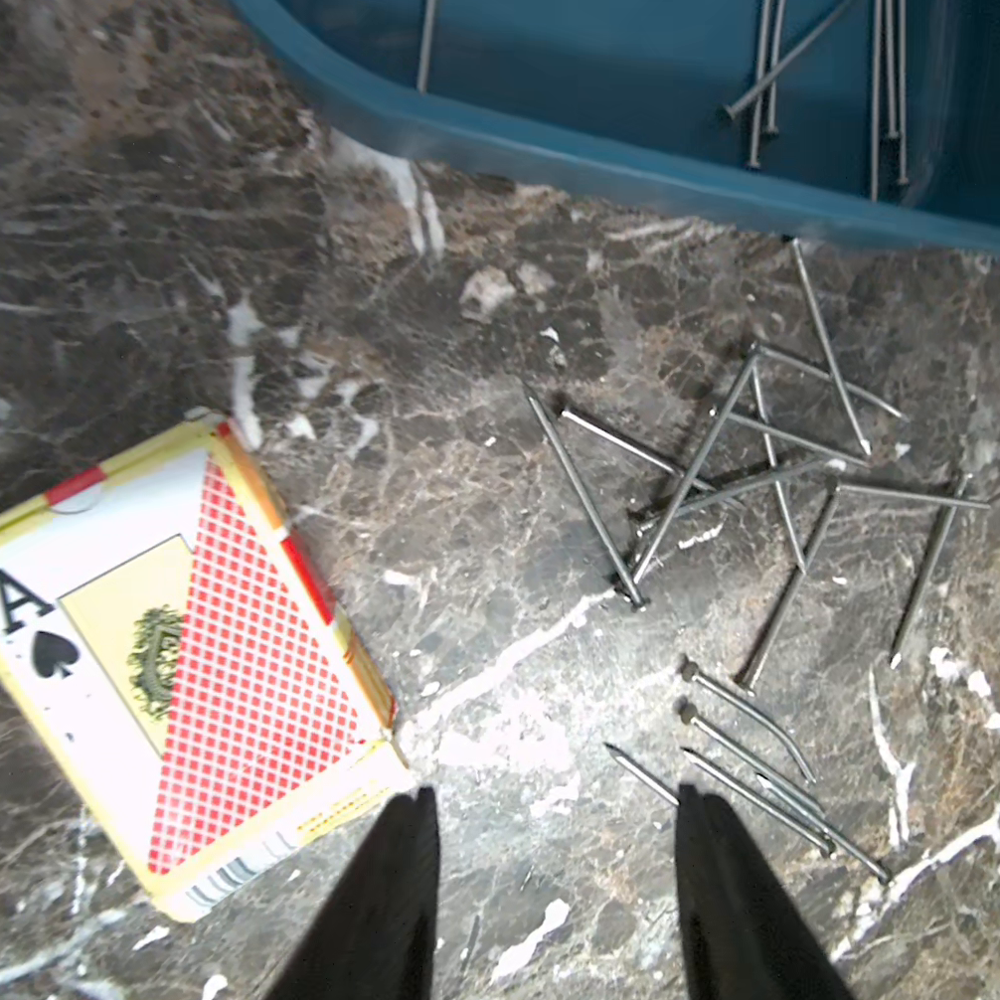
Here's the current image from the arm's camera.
Depth-wise, which is further back, the playing-card box at (171, 652) or the storage box at (655, 21)?
Answer:
the storage box
Please, the length of the playing-card box at (171, 652), in cm?
Answer:
roughly 10.2 centimeters
what is distance between the storage box at (655, 21) and the playing-card box at (171, 652)
Report lengths in cm.
Answer:
roughly 21.2 centimeters
